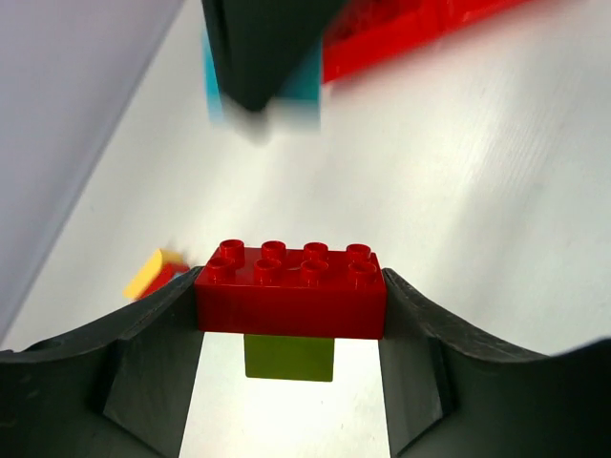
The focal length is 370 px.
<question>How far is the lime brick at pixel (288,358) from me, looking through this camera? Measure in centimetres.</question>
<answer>12.9</answer>
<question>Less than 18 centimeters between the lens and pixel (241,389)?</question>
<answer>no</answer>
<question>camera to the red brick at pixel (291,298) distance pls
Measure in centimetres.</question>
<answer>11.9</answer>
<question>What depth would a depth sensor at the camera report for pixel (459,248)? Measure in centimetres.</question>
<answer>30.2</answer>
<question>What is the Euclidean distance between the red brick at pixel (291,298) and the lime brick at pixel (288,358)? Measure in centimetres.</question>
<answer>2.4</answer>
